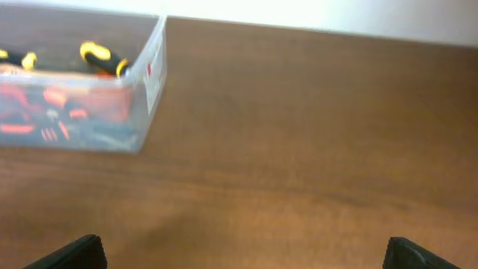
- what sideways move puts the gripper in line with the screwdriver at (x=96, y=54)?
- Left by 19.5 cm
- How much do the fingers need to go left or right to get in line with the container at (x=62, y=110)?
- Left by 16.4 cm
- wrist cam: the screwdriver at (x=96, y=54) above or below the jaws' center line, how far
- Up by 2.2 cm
